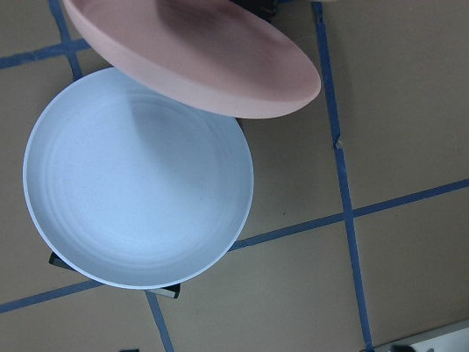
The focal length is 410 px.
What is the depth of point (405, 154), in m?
0.460
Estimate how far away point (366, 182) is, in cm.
46.3
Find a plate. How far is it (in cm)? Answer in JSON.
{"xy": [138, 177], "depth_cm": 40.3}
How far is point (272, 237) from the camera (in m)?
0.467
